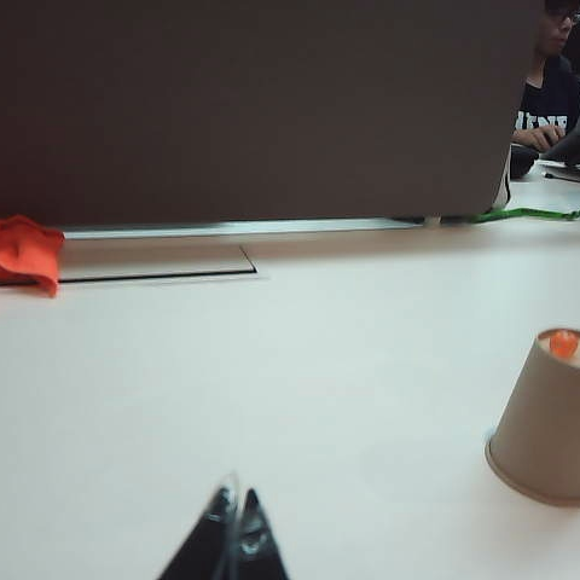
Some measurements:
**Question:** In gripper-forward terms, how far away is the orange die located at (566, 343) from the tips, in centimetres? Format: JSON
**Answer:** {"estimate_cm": 21.2}

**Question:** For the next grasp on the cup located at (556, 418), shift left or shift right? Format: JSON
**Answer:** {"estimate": "right"}

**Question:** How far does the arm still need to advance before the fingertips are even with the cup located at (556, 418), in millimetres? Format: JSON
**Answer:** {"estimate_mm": 185}

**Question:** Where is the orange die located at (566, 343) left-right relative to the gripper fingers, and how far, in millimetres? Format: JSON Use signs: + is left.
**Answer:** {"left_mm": -175}

